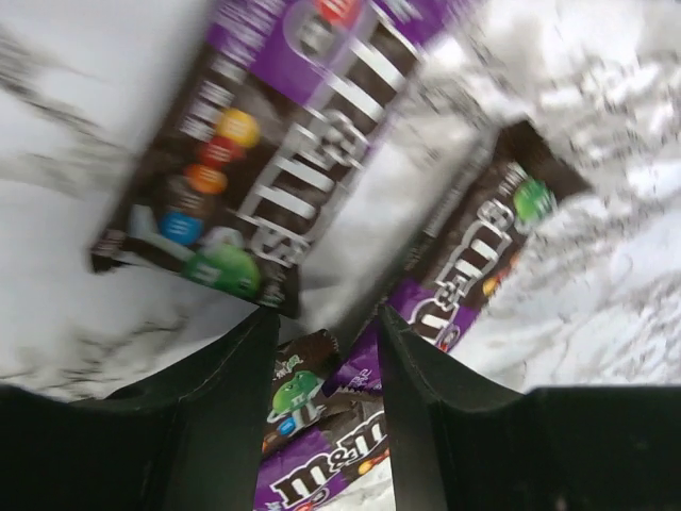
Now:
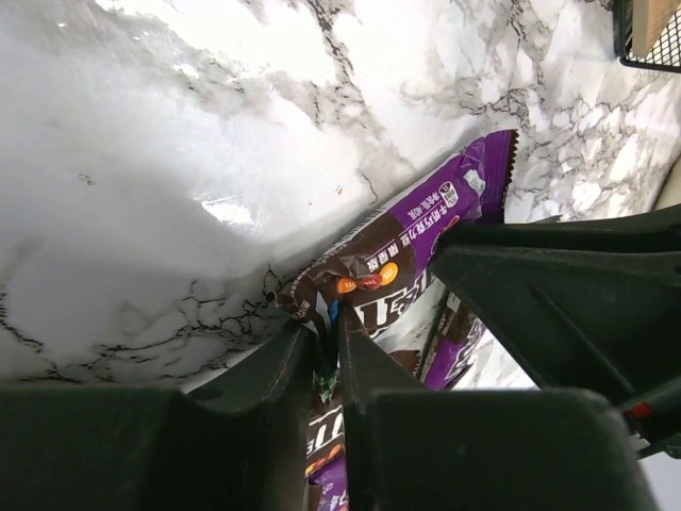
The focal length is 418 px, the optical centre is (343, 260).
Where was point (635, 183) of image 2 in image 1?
out of view
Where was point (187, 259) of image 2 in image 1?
out of view
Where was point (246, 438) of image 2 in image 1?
on the gripper
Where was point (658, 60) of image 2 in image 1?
out of view
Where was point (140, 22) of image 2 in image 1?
out of view
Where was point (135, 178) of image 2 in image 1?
out of view
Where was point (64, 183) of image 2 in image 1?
out of view
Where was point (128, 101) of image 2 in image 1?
out of view
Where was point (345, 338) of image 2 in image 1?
on the gripper
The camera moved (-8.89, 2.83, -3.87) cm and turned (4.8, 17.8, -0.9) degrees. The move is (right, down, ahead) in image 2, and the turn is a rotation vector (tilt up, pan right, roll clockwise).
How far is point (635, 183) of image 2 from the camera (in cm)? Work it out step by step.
In image 1: out of view, so can't triangulate
Estimated depth ~ 43.5 cm
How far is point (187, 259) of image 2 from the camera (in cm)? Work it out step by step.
In image 1: out of view, so can't triangulate
Estimated depth ~ 10.8 cm
